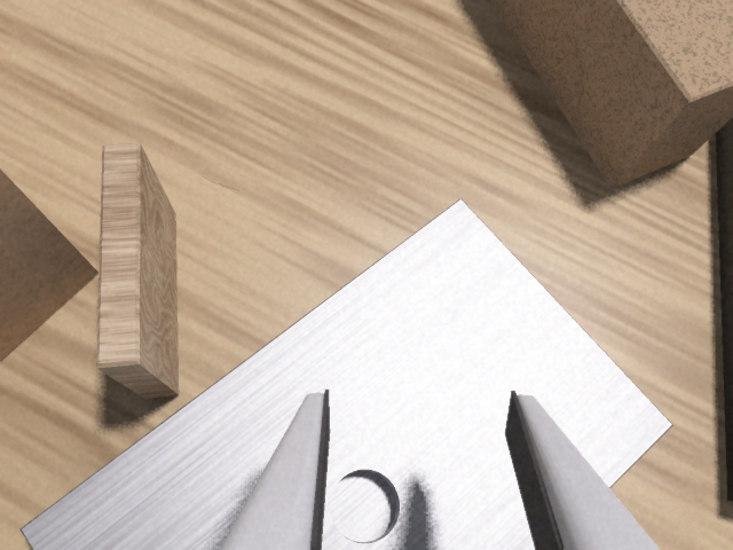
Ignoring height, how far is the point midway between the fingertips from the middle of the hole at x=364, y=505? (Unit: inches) 0.7 in
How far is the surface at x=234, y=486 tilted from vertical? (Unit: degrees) 90 degrees
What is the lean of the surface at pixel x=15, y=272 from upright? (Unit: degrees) 0 degrees
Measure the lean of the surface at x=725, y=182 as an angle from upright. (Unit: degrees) 0 degrees
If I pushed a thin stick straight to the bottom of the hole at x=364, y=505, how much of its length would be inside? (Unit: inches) 0.3 in
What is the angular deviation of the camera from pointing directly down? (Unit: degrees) 20 degrees
